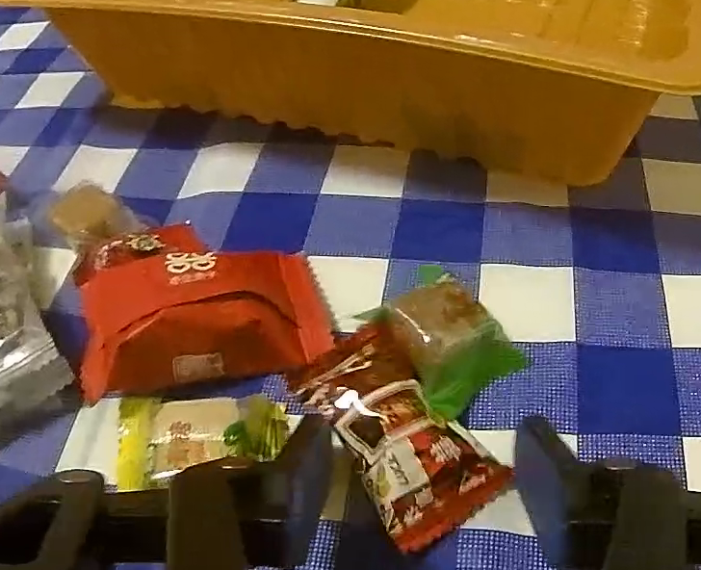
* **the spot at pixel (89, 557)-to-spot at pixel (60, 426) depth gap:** 11.5 cm
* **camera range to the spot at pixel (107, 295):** 19.3 cm
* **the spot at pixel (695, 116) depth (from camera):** 25.1 cm
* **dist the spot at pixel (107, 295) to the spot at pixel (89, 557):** 12.6 cm
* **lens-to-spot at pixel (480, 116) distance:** 21.8 cm
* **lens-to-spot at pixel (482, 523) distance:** 15.8 cm
